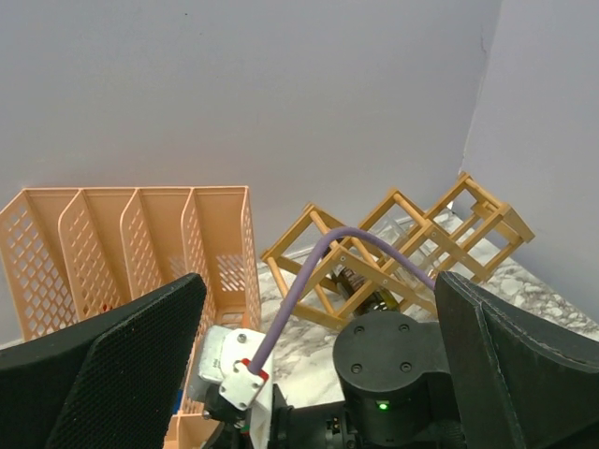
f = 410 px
(1) How much more distant than the spot at pixel column 397, row 342 is the spot at pixel column 203, row 180?
Options: 9 inches | 44 inches | 4 inches | 20 inches
Solution: 20 inches
(2) So how far is the spot at pixel column 158, row 329 from the spot at pixel column 261, row 55?
Options: 15 inches | 9 inches | 25 inches | 42 inches
Solution: 25 inches
(3) Work out which of the spot at pixel column 158, row 329 and the spot at pixel column 226, row 376 is closer to the camera.
Options: the spot at pixel column 226, row 376 | the spot at pixel column 158, row 329
Solution: the spot at pixel column 158, row 329
(4) Does the spot at pixel column 167, row 346 sit beyond the 9 inches mark from the camera?
Options: No | Yes
Solution: No
